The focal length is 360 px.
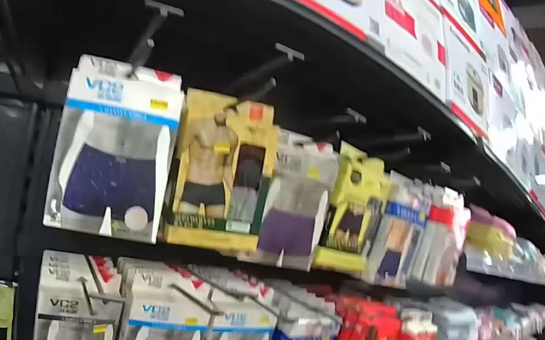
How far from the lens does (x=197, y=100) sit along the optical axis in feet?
1.539

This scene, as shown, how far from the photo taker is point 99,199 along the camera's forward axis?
1.157 feet

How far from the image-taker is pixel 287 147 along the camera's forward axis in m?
0.571

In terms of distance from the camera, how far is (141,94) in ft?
1.240

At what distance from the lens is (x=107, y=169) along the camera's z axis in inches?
14.10

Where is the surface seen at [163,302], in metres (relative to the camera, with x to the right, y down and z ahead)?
(-0.158, 0.199, 0.488)

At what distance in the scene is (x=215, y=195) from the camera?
47.3 cm

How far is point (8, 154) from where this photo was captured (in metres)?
0.495

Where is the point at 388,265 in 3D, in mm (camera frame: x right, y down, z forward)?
(236, 174, 659)

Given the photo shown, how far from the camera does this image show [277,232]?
21.64 inches

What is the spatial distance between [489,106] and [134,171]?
3.055ft

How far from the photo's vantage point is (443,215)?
0.694 meters

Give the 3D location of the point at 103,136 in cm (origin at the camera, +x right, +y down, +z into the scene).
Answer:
(-18.0, -4.1, 35.5)
